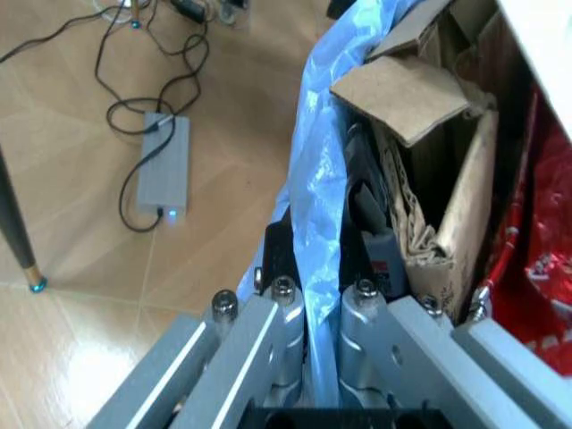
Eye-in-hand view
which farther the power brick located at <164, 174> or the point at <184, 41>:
the point at <184, 41>
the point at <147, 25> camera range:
104 cm
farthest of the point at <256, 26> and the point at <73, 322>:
the point at <256, 26>
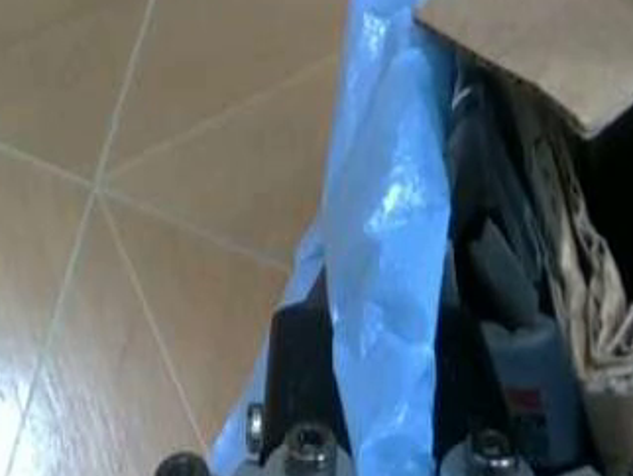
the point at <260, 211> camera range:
41 cm
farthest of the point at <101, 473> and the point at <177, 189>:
the point at <177, 189>
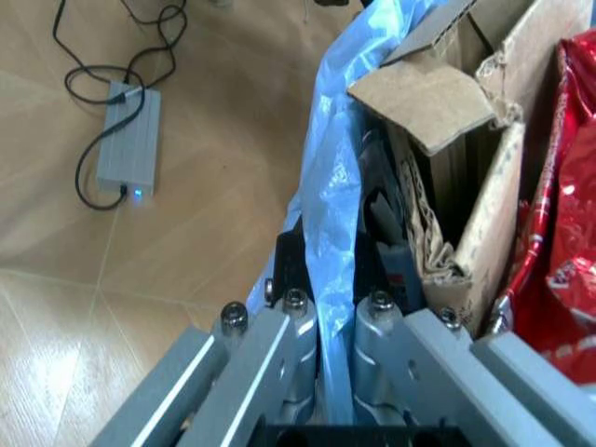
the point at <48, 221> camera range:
70 cm
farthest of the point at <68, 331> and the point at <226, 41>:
the point at <226, 41>
